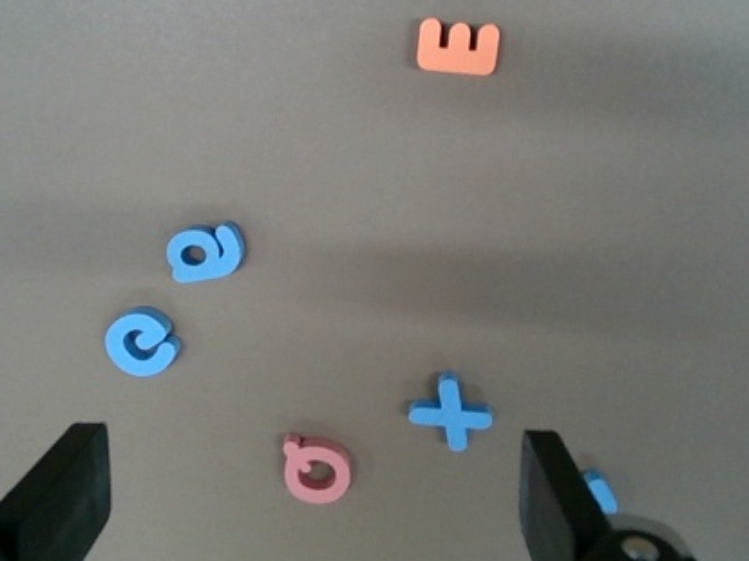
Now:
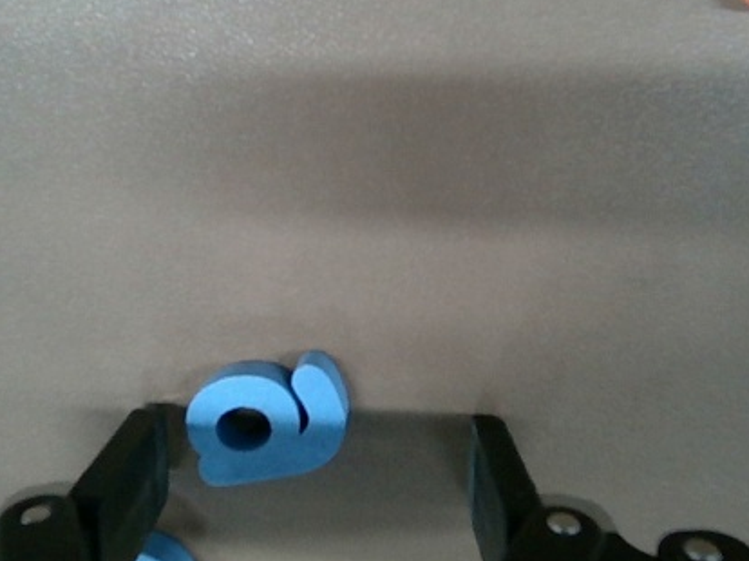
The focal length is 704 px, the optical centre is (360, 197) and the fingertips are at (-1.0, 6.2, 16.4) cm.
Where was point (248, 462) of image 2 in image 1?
[196, 270]
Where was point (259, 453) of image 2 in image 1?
[201, 266]
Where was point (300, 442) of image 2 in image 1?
[220, 262]
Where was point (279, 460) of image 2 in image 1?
[211, 270]
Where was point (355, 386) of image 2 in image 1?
[247, 239]
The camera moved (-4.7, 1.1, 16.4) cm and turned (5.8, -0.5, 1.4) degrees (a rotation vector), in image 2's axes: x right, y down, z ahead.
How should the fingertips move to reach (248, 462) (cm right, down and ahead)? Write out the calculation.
Same point in image 1: (196, 270)
Lens distortion: small
Without the rotation = (196, 270) rotated by (-5.8, 0.5, -1.4) degrees = (203, 347)
Disparity in y = 347 - 462 = -115 px
Pixels from centre = 347 - 197 = 150 px
Depth = (focal length * move down - pixels from centre * move ahead) / disparity = (704 * 1.1 - 150 * 16.4) / (-115) = (774.4 - 2460) / (-115) = -1685.6 / (-115) = 14.7 cm
Right of the camera = (x - centre x) * depth / focal length = (248 - 360) * 14.7 / 704 = -2.3 cm
Down from the camera = (y - centre y) * depth / focal length = (462 - 197) * 14.7 / 704 = 5.5 cm
Offset = (right, down, depth) - fingertips = (-2.3, 5.5, 14.7) - (-1.0, 6.2, 16.4) = (-1.3, -0.7, -1.7) cm
Would the fingertips close on that exact spot? yes
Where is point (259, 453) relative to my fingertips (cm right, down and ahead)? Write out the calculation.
Same point in image 1: (201, 266)
Lens distortion: small
Without the rotation = (201, 266) rotated by (-5.8, 0.5, -1.4) degrees = (208, 343)
Disparity in y = 343 - 453 = -110 px
Pixels from centre = 343 - 197 = 146 px
Depth = (focal length * move down - pixels from centre * move ahead) / disparity = (704 * 1.1 - 146 * 16.4) / (-110) = (774.4 - 2394.4) / (-110) = -1620 / (-110) = 14.7 cm
Right of the camera = (x - centre x) * depth / focal length = (259 - 360) * 14.7 / 704 = -2.1 cm
Down from the camera = (y - centre y) * depth / focal length = (453 - 197) * 14.7 / 704 = 5.3 cm
Offset = (right, down, depth) - fingertips = (-2.1, 5.3, 14.7) - (-1.0, 6.2, 16.4) = (-1.1, -0.9, -1.7) cm
Would the fingertips close on that exact spot? maybe
